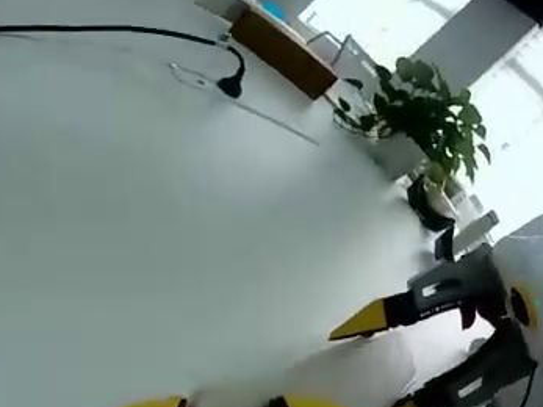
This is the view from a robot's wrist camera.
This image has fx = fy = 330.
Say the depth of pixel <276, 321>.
About 22 cm.
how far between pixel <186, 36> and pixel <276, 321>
About 34 cm.
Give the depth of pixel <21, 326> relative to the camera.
About 11 cm.
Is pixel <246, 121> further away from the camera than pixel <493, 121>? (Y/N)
N.
